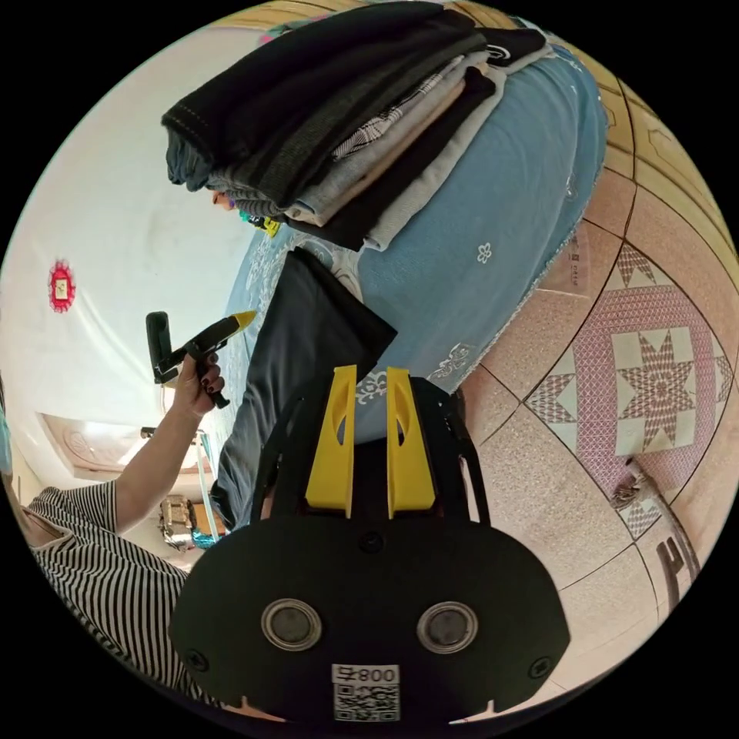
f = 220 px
(1) The point at (527, 306) closer than the point at (202, 304)?
Solution: Yes
(2) Give the depth of the point at (330, 482) relative to the camera. Measure in cm.
Solution: 6.5 cm
(3) Which object, the point at (326, 196) or the point at (421, 461), has more distance to the camera?
Solution: The point at (326, 196)
